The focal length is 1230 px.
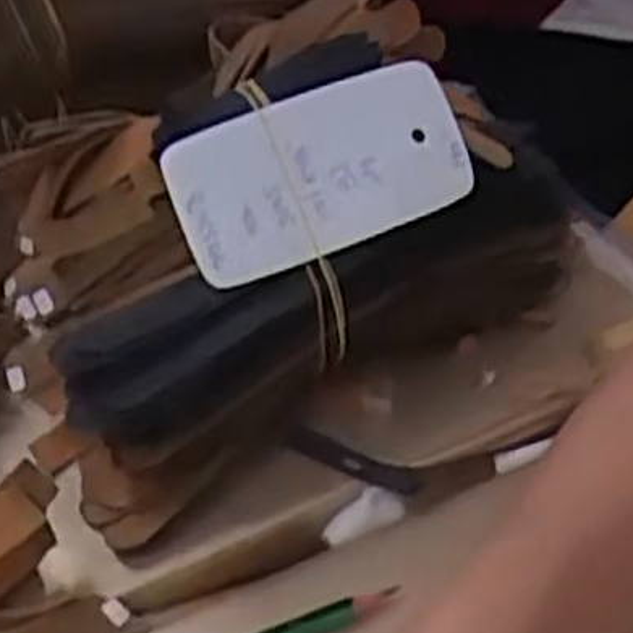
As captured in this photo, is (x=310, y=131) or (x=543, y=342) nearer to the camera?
(x=310, y=131)

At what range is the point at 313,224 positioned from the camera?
0.421m

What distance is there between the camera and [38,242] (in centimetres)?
45.1

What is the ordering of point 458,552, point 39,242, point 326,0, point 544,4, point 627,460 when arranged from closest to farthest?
point 627,460 < point 458,552 < point 39,242 < point 326,0 < point 544,4

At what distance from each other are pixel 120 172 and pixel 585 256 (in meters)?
0.181

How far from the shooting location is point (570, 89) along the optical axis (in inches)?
32.65

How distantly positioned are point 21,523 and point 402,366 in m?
0.151

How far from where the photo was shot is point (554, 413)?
1.467 ft

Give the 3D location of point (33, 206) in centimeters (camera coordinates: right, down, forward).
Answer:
(-10.3, -4.0, 45.2)

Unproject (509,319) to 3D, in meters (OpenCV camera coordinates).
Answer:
(0.075, 0.001, 0.475)

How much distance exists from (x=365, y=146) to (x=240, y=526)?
0.136 meters

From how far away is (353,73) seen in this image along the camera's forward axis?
1.408 ft

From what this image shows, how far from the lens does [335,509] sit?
0.421 meters

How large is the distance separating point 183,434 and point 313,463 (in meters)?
0.053

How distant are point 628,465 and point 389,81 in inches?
6.60

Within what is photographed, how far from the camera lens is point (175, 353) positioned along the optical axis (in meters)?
0.391

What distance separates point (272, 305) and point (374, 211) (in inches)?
1.88

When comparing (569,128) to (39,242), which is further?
(569,128)

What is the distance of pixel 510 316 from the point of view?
0.475 metres

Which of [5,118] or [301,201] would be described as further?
[5,118]

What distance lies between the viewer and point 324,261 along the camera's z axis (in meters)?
0.418

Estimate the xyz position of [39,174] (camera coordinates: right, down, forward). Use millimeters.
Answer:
(-102, -52, 457)

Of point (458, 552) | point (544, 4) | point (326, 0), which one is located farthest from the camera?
point (544, 4)
